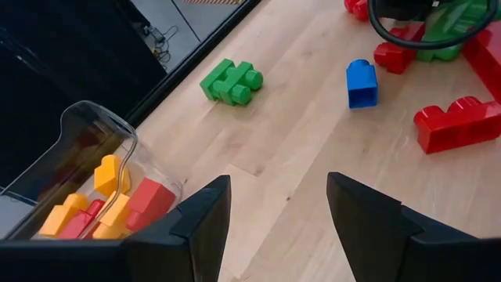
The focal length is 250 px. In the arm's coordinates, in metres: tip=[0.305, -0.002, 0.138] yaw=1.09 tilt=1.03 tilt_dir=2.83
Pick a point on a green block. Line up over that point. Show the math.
Green block: pixel (230, 83)
Where the gripper would land: (309, 265)
Gap right in the picture ≈ -0.079 m
Gap up in the picture ≈ 0.245 m
Picture right, in the arm's axes = (cos(yaw), sin(yaw)) = (cos(1.09), sin(1.09)) = (0.462, 0.887)
Picture up, in the arm's axes = (-sin(yaw), cos(yaw)) = (-0.887, 0.462)
Move = gap right × picture right + gap up × picture up = -0.079 × (0.462, 0.887) + 0.245 × (-0.887, 0.462) = (-0.254, 0.043) m
Target = tip + move = (0.305, -0.002) + (-0.254, 0.043) = (0.051, 0.041) m
Length of the move = √((-0.254)² + 0.043²) = 0.258 m
Lined up before the move (within 0.02 m)? 0.258 ≥ 0.02, so no
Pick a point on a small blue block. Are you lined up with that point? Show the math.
Small blue block: pixel (361, 71)
Where the gripper would land: (309, 265)
Gap right in the picture ≈ 0.091 m
Gap up in the picture ≈ 0.199 m
Picture right, in the arm's axes = (cos(yaw), sin(yaw)) = (cos(1.09), sin(1.09)) = (0.462, 0.887)
Picture up, in the arm's axes = (-sin(yaw), cos(yaw)) = (-0.887, 0.462)
Move = gap right × picture right + gap up × picture up = 0.091 × (0.462, 0.887) + 0.199 × (-0.887, 0.462) = (-0.134, 0.173) m
Target = tip + move = (0.305, -0.002) + (-0.134, 0.173) = (0.171, 0.171) m
Length of the move = √((-0.134)² + 0.173²) = 0.219 m
Lined up (within 0.02 m)? 0.219 ≥ 0.02, so no
